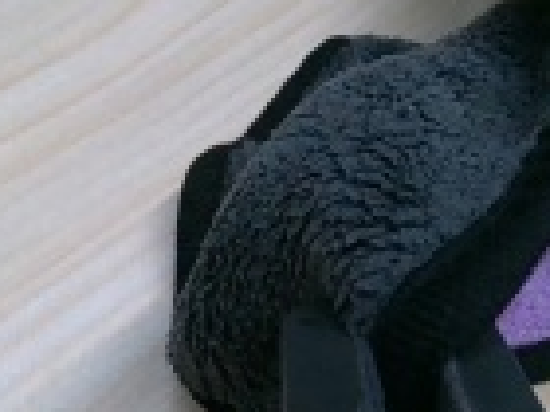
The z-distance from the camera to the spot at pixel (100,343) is 172 mm.
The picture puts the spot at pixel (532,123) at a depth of 129 mm.
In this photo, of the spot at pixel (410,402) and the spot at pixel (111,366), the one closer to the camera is the spot at pixel (410,402).
